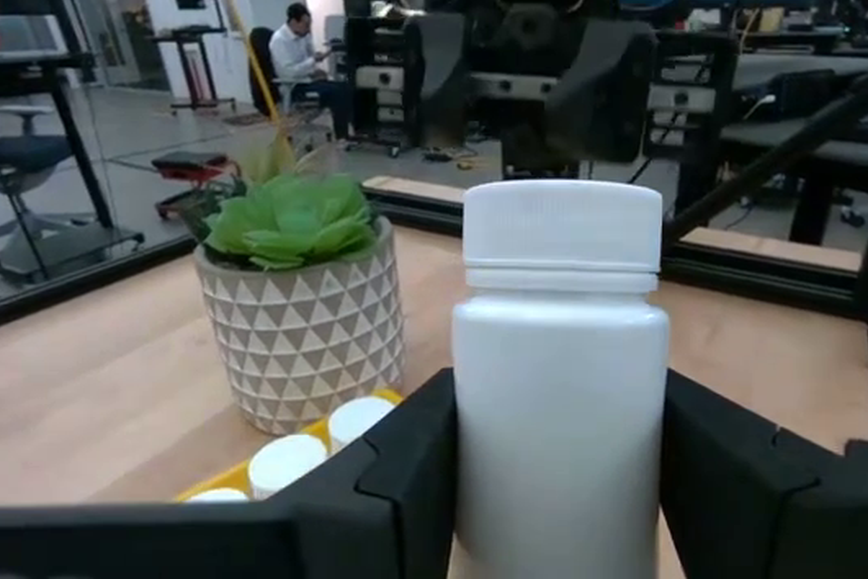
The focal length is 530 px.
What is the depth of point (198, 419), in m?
0.386
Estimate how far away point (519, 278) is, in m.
0.082
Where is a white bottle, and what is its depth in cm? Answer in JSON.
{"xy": [559, 375], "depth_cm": 8.0}
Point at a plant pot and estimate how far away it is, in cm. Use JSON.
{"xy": [301, 324], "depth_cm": 32.4}
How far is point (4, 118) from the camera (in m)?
2.741
